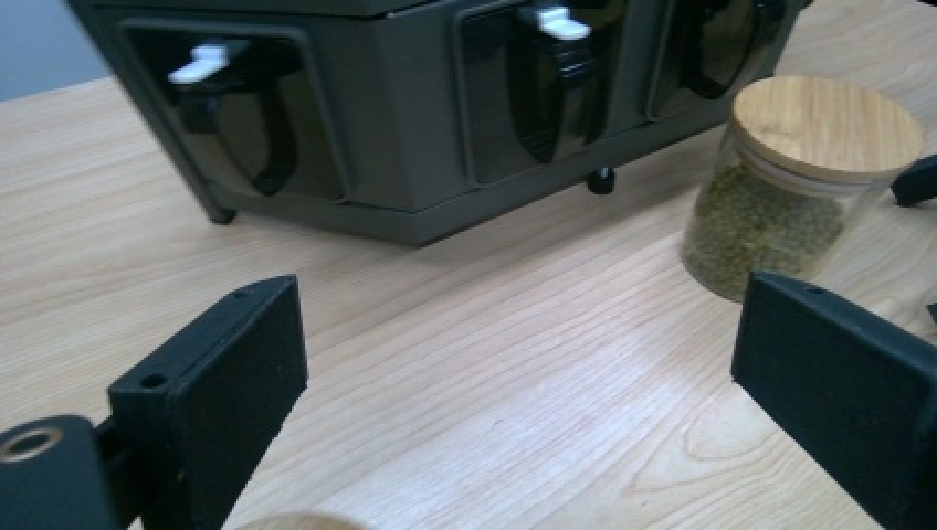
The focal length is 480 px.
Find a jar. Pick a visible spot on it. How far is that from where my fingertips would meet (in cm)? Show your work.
Where the fingertips would meet: at (512, 292), depth ≈ 11.2 cm
Jar: at (820, 140), depth ≈ 18.2 cm
Forward = object depth - fingertip depth = 18.2 - 11.2 = 7.0 cm
Right of the fingertips ≈ 12.5 cm
Down from the fingertips ≈ -5.4 cm
Straight-line distance = √(forward² + right² + down²) = √(7.0² + 12.5² + (-5.4)²) = 15.3 cm
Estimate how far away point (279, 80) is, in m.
0.188
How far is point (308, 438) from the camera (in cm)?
20.1
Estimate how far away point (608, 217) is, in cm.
27.9
